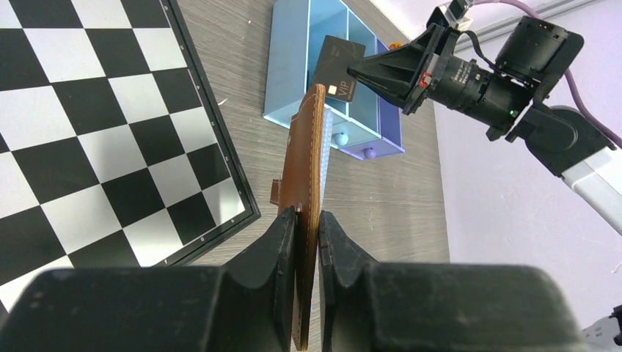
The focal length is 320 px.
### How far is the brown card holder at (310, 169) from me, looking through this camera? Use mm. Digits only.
121

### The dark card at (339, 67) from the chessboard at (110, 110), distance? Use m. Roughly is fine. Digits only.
0.26

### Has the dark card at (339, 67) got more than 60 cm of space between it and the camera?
no

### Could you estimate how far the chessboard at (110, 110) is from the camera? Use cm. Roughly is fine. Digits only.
23

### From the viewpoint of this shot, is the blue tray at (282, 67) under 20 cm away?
no

